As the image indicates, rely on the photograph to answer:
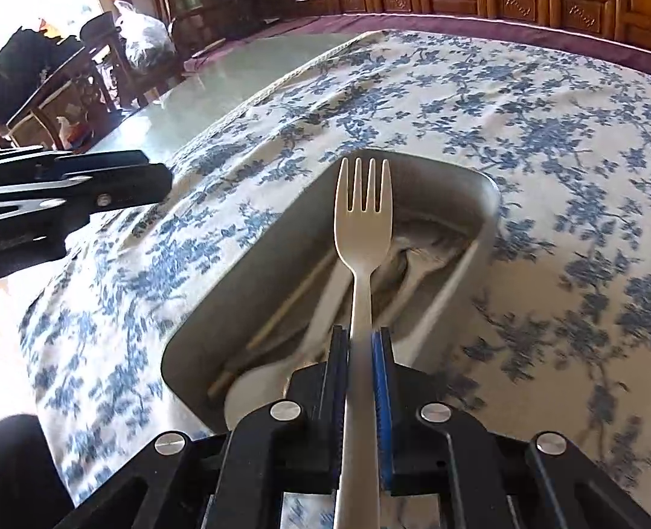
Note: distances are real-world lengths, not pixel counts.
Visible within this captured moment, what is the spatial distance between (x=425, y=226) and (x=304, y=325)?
115mm

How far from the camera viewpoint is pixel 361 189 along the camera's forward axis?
179 millimetres

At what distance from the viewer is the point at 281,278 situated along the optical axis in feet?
0.829

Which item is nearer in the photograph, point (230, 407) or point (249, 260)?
point (230, 407)

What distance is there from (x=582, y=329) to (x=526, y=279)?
0.169 ft

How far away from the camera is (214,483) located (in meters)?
0.069

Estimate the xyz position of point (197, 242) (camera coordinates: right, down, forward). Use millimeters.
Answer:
(-120, -20, 335)

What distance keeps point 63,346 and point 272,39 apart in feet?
2.779

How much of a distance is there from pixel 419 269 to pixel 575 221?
0.134 meters

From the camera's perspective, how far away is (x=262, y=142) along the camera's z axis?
0.416m

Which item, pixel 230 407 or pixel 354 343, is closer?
pixel 354 343

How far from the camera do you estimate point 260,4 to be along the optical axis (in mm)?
1564

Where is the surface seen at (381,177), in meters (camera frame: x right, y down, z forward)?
(0.029, -0.045, 0.188)

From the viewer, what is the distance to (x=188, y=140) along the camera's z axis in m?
0.506

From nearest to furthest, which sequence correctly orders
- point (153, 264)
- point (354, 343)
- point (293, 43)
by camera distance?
point (354, 343)
point (153, 264)
point (293, 43)

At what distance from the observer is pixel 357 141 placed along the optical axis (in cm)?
37.6

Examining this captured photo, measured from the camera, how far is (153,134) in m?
0.582

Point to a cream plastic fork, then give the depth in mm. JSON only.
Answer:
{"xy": [362, 276], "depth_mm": 146}
